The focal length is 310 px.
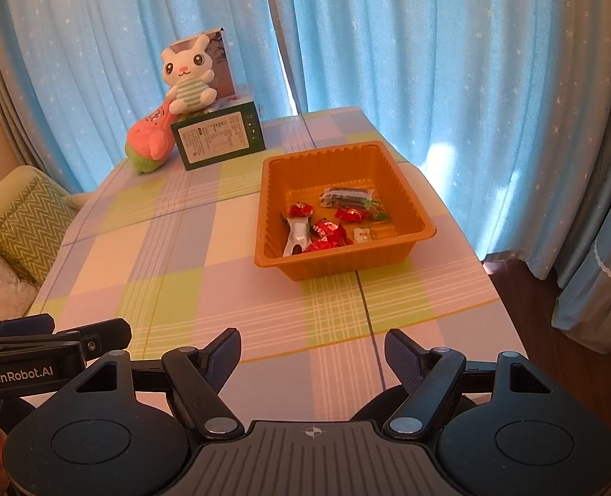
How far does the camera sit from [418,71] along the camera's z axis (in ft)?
2.585

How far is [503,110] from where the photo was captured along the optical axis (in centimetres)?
77.2

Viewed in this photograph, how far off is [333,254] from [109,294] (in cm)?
38.1

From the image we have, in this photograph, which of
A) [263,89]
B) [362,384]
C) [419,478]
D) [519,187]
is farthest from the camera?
[519,187]

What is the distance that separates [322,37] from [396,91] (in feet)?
0.923

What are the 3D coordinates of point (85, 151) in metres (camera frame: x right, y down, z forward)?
(-1.044, -0.469, 1.192)

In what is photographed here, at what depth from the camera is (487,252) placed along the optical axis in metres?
1.212

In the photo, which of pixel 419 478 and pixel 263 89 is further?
pixel 263 89

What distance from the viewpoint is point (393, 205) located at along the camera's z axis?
0.461 meters

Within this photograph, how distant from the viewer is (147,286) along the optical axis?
0.453 meters

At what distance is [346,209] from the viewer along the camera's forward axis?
497 mm

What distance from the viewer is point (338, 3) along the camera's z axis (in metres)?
0.708

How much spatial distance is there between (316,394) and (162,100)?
1.089m

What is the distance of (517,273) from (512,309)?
20.9cm

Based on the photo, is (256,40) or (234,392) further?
(256,40)

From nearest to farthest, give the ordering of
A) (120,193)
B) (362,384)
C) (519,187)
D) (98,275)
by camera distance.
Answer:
1. (362,384)
2. (98,275)
3. (120,193)
4. (519,187)

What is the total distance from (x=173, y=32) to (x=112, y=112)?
1.408ft

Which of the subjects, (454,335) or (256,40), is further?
(256,40)

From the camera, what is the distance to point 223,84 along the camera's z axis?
2.323ft

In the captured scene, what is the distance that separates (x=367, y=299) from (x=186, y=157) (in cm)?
55.7

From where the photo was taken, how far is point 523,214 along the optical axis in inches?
42.10

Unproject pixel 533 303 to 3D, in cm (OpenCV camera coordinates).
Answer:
(98.9, 23.1, 110.7)

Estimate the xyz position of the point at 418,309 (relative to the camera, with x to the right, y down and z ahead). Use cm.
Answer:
(13.2, 7.1, 35.1)
